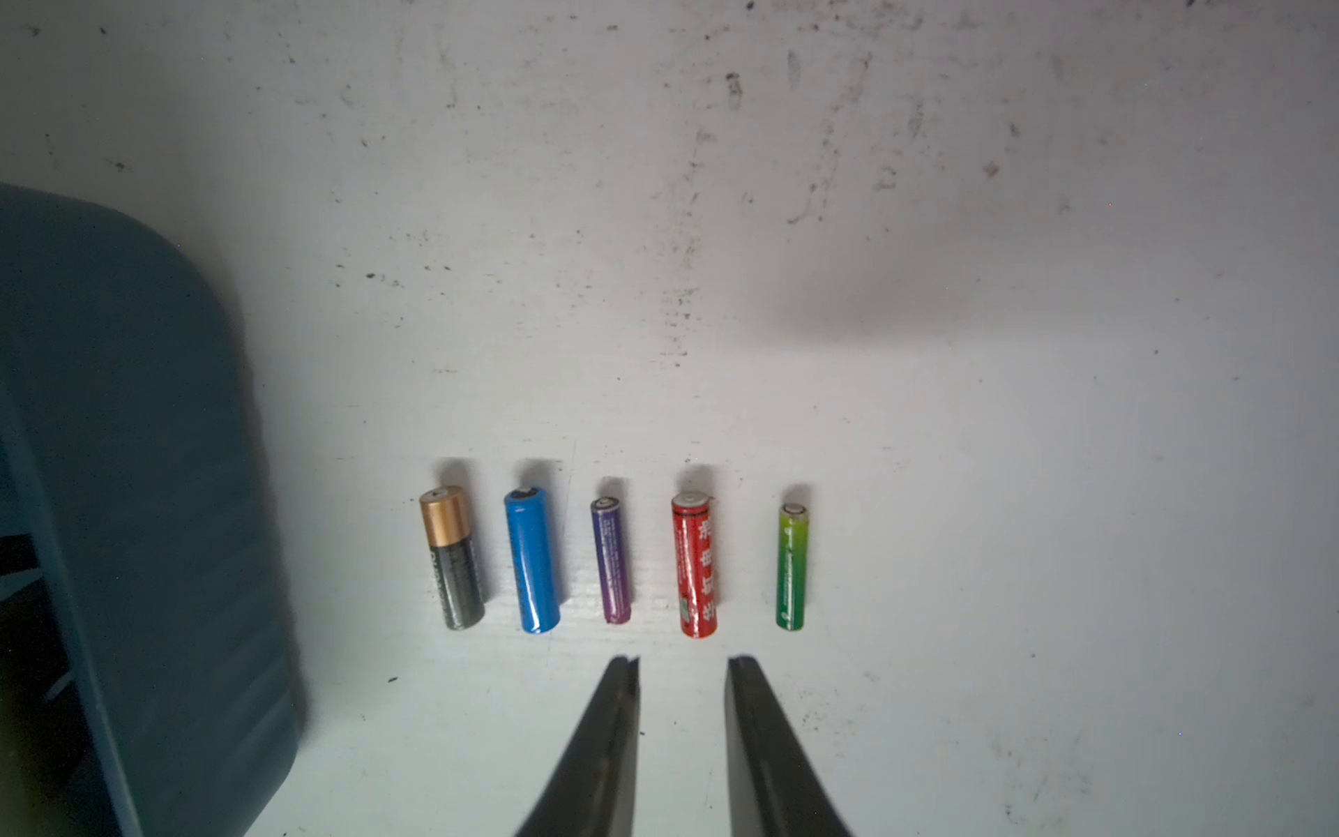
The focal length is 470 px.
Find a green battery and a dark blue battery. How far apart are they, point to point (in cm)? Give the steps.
Green battery: at (792, 545), depth ≈ 16.1 cm
Dark blue battery: at (527, 518), depth ≈ 16.0 cm
Offset in the image plane ≈ 9.1 cm
Depth offset = 16.1 − 16.0 = 0.1 cm
Total distance = √(offset in the image plane² + depth offset²) = √(9.1² + 0.1²) = 9.1 cm
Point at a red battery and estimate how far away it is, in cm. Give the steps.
Pixel: (690, 507)
Opposite edges: (690, 491), (701, 637)
Size in the image = √((701 − 690)² + (637 − 491)²) = 146 px
True size ≈ 4.9 cm
Distance = focal length × true size ÷ size in the image = 470 × 4.9 ÷ 146 = 15.8 cm
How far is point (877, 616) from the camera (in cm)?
17.5
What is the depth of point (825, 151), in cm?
14.0
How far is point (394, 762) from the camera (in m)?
0.202
